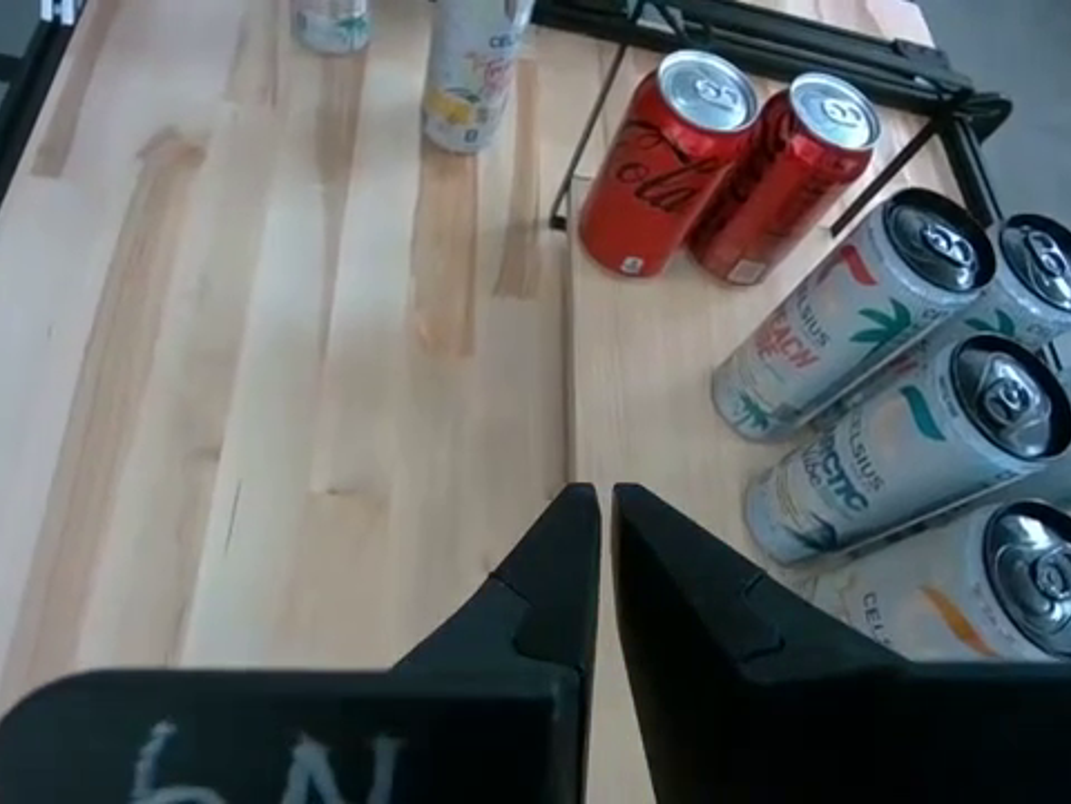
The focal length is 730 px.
Would cropping away the left half of the photo leave the slim can at pixel x=907, y=269 in it?
yes
Sweeping a ruler's edge top-to-bottom across the picture, which object does it meet first, the tall silver can at pixel x=962, y=427 or the slim can at pixel x=907, y=269?
the slim can
